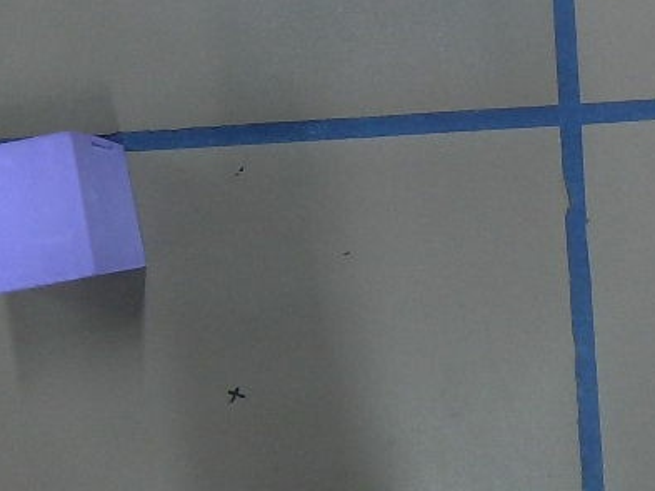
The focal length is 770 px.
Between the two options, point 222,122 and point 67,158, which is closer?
point 67,158

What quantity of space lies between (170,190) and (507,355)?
0.178m

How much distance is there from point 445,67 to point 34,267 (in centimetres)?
20.0

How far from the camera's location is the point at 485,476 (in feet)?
1.193

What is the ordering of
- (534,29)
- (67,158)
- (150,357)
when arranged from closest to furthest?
(67,158)
(534,29)
(150,357)

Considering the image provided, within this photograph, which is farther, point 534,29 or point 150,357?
point 150,357

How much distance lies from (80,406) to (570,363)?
0.763ft

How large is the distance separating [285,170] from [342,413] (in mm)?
118

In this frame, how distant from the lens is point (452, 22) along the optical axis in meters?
0.357

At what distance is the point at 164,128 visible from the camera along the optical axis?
37.4 centimetres

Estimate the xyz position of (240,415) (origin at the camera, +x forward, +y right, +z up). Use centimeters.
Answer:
(37.4, -4.0, -8.0)

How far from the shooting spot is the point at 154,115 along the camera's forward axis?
0.374 meters

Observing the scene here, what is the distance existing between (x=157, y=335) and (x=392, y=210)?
4.98 inches

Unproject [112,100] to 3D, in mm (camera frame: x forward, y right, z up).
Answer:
(375, -103, 70)

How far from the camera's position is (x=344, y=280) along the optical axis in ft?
1.205

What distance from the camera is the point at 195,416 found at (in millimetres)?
376

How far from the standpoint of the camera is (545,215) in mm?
356

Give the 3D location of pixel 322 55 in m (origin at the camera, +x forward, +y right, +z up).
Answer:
(0.364, -0.002, 0.091)

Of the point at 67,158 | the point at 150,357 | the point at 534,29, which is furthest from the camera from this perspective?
the point at 150,357

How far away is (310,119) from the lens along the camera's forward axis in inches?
14.41

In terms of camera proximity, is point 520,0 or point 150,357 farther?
point 150,357

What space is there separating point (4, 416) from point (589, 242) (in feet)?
0.951

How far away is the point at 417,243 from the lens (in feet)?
1.191
